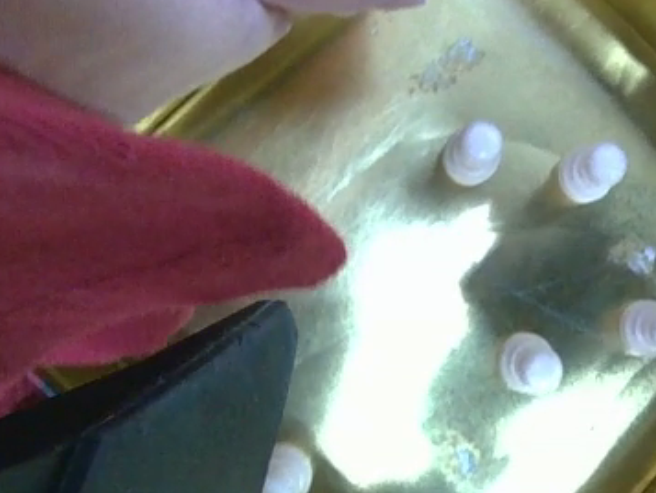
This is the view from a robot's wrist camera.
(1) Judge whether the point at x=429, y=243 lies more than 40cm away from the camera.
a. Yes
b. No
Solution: b.
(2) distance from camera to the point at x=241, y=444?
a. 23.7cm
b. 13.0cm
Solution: b.
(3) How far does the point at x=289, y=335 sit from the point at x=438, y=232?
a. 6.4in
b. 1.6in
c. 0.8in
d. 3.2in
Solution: d.
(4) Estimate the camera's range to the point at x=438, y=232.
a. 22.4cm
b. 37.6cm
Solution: a.
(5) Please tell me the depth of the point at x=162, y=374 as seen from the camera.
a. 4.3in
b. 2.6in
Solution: a.
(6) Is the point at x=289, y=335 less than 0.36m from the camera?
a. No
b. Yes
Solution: b.
